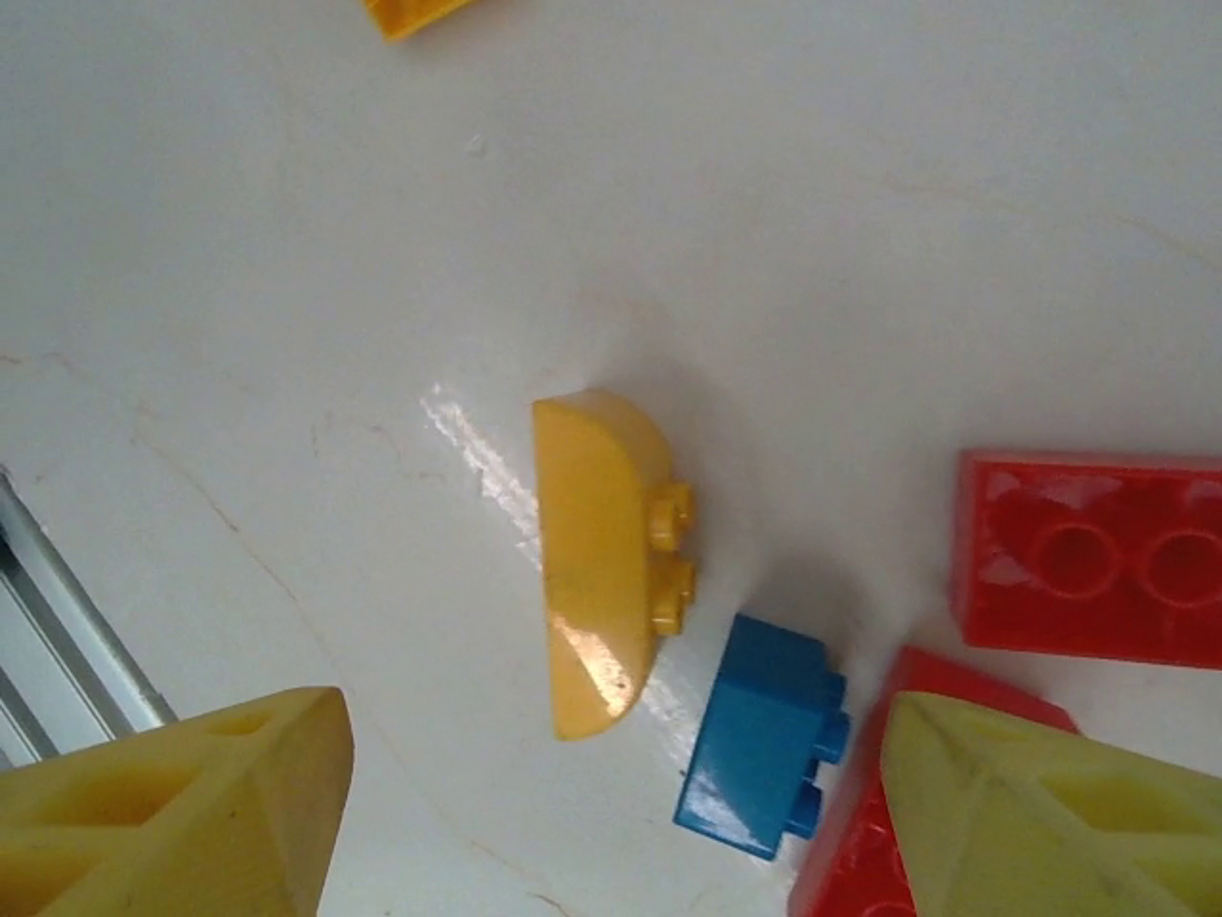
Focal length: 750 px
<question>If the image were flipped vertically, which would be further left, the red lego at column 856, row 851 or the curved yellow lego at column 608, row 564?</question>
<answer>the curved yellow lego</answer>
<question>If paint floods the photo upward from the bottom, does the red lego at column 856, row 851 stay clear of it longer than the curved yellow lego at column 608, row 564?</question>
<answer>no</answer>
<question>A horizontal scan of the image sees the red lego at column 856, row 851 before the curved yellow lego at column 608, row 564. At which edge, left or right, does the scan finish?</question>
<answer>left</answer>
